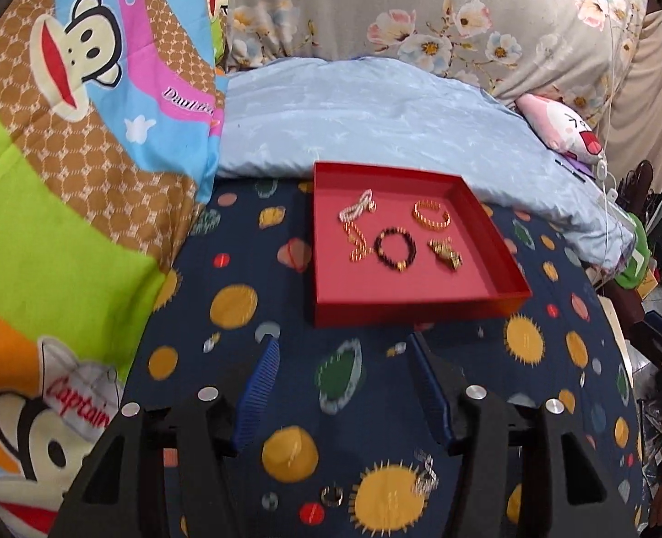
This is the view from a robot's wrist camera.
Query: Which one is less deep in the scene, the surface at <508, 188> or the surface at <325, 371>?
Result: The surface at <325, 371>
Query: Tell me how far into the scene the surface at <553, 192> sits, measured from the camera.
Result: About 48.7 cm
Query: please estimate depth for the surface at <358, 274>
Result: About 31.9 cm
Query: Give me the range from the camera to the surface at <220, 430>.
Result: About 6.4 cm
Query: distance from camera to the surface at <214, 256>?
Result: About 32.1 cm
